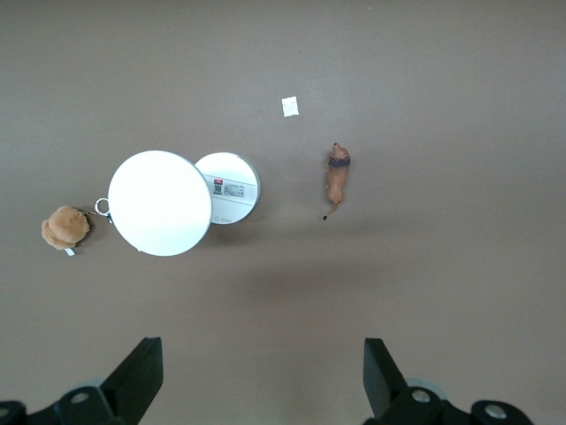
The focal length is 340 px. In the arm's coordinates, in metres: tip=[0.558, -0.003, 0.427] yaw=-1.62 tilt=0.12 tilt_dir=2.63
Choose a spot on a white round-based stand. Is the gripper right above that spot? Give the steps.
White round-based stand: pixel (233, 181)
Where the gripper would land: (293, 202)
Offset right in the image: about -0.097 m
Offset up in the image: about 0.041 m
Image right, in the arm's axes = (cos(yaw), sin(yaw)) = (cos(-1.62), sin(-1.62)) = (-0.049, -0.999)
Image up, in the arm's axes = (-sin(yaw), cos(yaw)) = (0.999, -0.049)
Move = offset right * image right + offset up * image up = -0.097 * (-0.049, -0.999) + 0.041 * (0.999, -0.049) = (0.046, 0.095) m
Goal = tip + move = (0.558, -0.003) + (0.046, 0.095) = (0.604, 0.092) m
Distance to move = sqrt(0.046^2 + 0.095^2) = 0.106 m
Lined up (within 0.02 m)? 0.106 >= 0.02, so no
